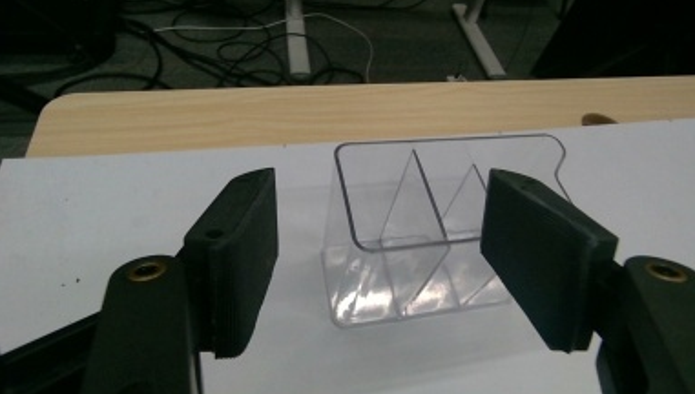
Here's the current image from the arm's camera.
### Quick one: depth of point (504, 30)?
The distance between the lens and point (504, 30) is 166.1cm.

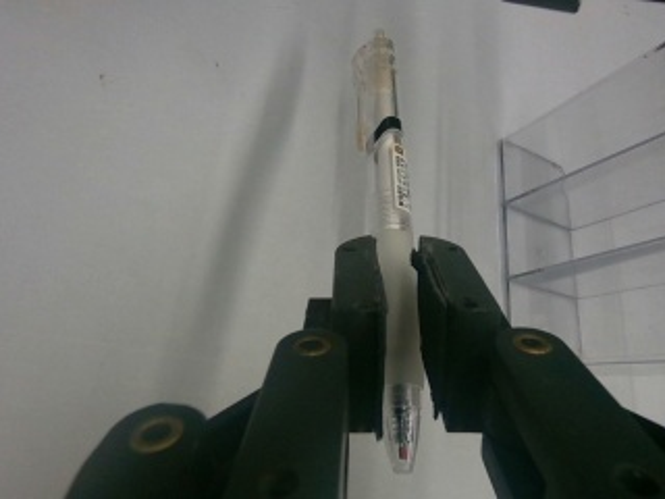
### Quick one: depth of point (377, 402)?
The distance between the lens and point (377, 402) is 7.6cm.

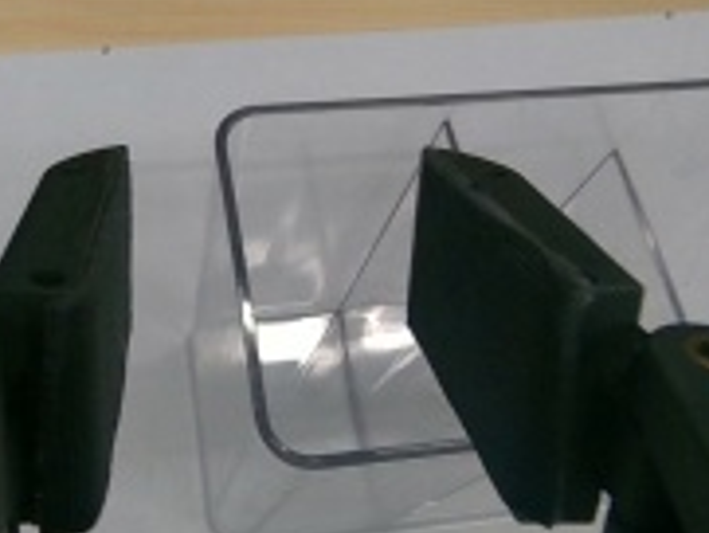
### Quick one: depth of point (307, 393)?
The distance between the lens and point (307, 393) is 23.1cm.

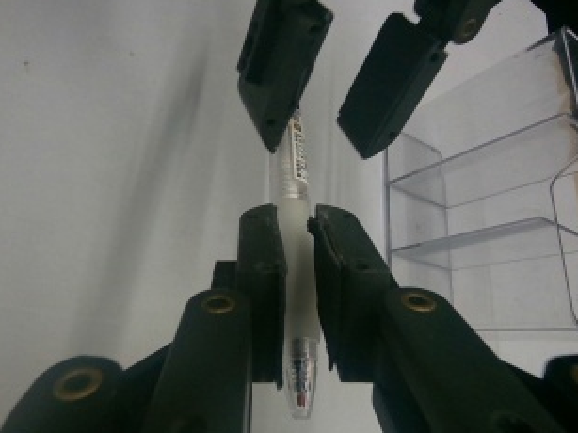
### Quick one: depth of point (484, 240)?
The distance between the lens and point (484, 240) is 18.4cm.

